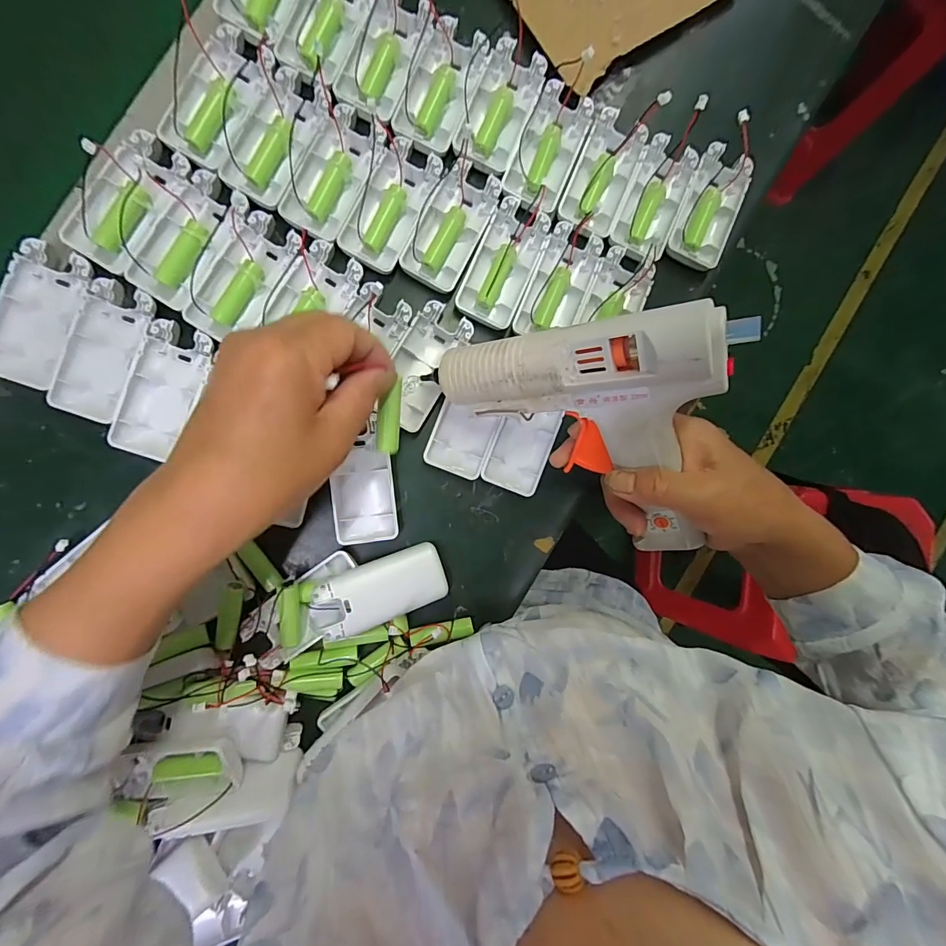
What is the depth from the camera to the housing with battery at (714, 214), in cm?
34.9
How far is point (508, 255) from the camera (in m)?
0.33
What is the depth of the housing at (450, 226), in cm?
32.9
